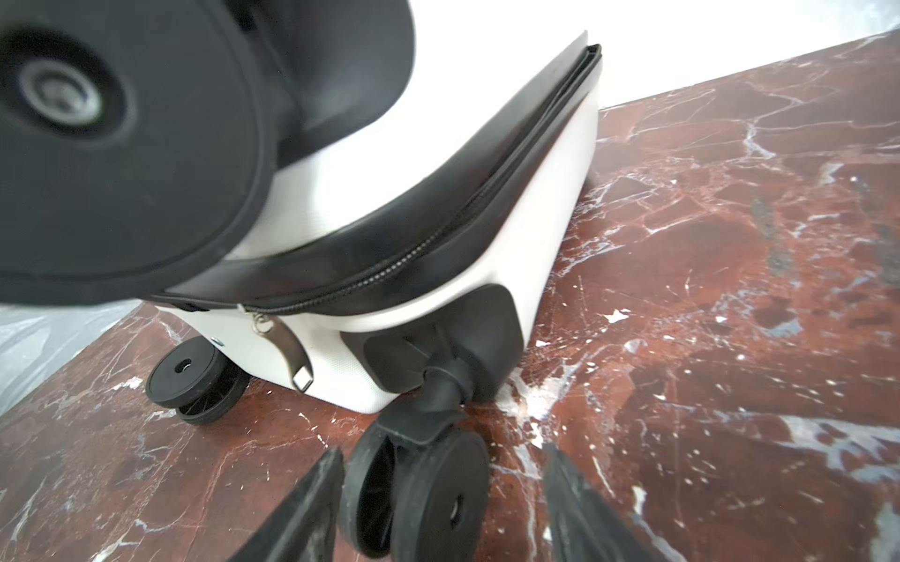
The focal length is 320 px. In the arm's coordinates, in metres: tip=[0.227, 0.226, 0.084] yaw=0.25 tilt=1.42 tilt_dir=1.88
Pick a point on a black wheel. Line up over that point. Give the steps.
Black wheel: pixel (442, 498)
Going straight down, the gripper lands at: (499, 553)
Error right in the picture ≈ -0.011 m
Error up in the picture ≈ 0.006 m
Picture right, in the arm's axes = (cos(yaw), sin(yaw)) = (cos(0.25), sin(0.25)) = (0.969, 0.247)
Picture up, in the arm's axes = (-sin(yaw), cos(yaw)) = (-0.247, 0.969)
Move = error right · picture right + error up · picture up = -0.011 · (0.969, 0.247) + 0.006 · (-0.247, 0.969) = (-0.012, 0.003) m
Target = tip + move = (0.227, 0.226) + (-0.012, 0.003) = (0.215, 0.229) m
Distance to move = √((-0.012)² + 0.003²) = 0.012 m
Lined up before moving (within 0.02 m)? 0.012 < 0.02, so yes
